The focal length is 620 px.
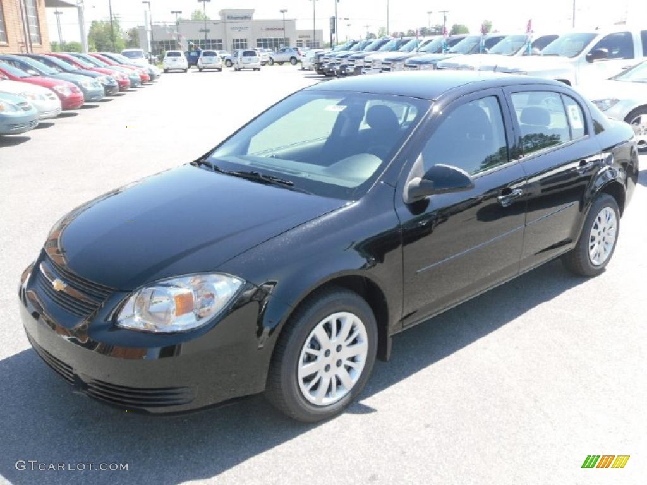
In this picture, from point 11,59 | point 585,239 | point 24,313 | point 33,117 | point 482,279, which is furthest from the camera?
point 11,59

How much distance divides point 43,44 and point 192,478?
140ft

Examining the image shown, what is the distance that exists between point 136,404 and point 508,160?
106 inches

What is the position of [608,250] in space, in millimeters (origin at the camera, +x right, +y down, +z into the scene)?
(2327, 65, 5105)

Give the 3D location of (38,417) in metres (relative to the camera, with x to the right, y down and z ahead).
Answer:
(-1.43, 0.88, 3.15)

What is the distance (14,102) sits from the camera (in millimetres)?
12047

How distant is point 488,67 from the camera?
46.4 ft

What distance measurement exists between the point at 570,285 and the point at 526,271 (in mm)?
797

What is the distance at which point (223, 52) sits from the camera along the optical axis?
7175 centimetres

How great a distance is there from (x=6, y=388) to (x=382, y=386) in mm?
2063

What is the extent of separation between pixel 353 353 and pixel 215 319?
837mm

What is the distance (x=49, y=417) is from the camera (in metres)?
3.15

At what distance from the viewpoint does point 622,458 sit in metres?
2.90

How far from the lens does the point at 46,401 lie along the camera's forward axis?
3.29m

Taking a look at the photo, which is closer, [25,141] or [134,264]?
[134,264]

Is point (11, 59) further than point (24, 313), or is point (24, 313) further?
point (11, 59)

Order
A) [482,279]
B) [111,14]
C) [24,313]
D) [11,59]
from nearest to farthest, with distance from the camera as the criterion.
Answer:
[24,313] < [482,279] < [11,59] < [111,14]

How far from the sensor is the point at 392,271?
328 centimetres

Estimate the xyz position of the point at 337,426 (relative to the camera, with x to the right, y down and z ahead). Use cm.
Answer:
(7, 93, 315)

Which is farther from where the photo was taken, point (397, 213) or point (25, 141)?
point (25, 141)

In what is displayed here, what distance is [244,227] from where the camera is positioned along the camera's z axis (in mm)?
3031

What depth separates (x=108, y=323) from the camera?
2.71 m

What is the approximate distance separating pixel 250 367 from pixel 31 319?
1.16 metres
